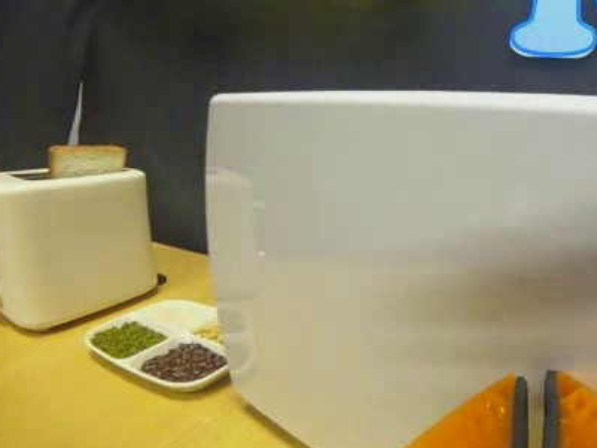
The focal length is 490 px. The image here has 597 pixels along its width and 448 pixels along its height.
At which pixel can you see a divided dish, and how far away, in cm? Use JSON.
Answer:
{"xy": [160, 344], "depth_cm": 44.1}

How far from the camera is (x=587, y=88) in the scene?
17.98 inches

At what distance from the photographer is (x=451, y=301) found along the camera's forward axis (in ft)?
0.517

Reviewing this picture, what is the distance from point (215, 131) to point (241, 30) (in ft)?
1.695

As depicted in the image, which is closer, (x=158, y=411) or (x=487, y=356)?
(x=487, y=356)

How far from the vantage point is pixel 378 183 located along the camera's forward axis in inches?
6.93

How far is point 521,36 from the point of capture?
0.492 m

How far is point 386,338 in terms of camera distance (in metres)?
0.185

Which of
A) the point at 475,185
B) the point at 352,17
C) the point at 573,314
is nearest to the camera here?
the point at 573,314

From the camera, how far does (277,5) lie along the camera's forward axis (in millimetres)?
674

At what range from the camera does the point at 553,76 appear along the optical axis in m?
0.478

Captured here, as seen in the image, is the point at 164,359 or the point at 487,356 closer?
the point at 487,356

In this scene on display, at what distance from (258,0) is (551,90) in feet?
1.555

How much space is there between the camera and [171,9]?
79.1cm

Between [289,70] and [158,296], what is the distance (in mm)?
387

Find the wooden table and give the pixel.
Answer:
(20, 435)

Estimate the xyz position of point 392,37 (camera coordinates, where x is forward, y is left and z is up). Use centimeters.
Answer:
(58.4, -10.5, 27.3)

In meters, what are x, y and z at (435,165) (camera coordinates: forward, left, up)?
(0.156, -0.045, 0.022)

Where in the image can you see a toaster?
(64, 244)

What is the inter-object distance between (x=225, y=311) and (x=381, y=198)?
16.6cm

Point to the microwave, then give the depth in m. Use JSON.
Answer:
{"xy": [529, 258], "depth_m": 0.134}
